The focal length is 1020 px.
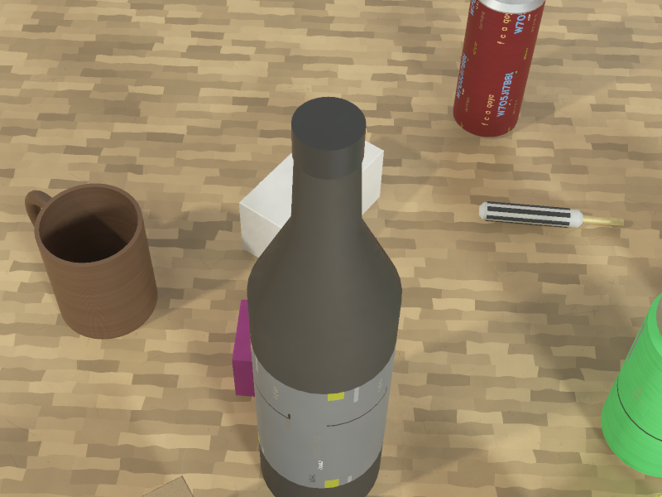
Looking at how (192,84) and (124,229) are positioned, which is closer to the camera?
(124,229)

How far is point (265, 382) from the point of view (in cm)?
52.1

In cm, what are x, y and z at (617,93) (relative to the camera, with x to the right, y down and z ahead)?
(24.1, -13.0, 85.3)

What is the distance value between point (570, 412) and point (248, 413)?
21.1cm

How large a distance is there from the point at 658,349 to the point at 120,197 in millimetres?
350

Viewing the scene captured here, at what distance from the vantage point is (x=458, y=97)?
803 millimetres

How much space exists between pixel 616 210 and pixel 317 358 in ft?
1.252

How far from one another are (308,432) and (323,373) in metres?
0.062

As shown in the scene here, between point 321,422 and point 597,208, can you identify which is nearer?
point 321,422

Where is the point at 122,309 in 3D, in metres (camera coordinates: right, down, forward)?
(-0.138, 0.040, 0.675)

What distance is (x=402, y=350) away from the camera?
2.278 feet

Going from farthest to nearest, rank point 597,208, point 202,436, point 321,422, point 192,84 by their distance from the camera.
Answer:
point 192,84, point 597,208, point 202,436, point 321,422

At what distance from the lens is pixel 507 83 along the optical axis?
766 millimetres

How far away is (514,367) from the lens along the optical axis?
0.688 metres

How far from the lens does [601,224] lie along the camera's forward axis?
2.482 ft

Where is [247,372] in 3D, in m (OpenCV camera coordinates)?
(-0.053, 0.079, 0.645)

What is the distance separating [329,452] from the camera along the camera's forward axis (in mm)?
554

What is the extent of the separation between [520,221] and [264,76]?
0.834 ft

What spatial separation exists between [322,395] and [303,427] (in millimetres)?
38

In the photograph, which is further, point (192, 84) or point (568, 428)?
point (192, 84)

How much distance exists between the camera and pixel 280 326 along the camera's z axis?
1.553 ft

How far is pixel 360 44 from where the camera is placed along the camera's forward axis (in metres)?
0.883

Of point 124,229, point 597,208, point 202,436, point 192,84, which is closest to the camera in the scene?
point 202,436
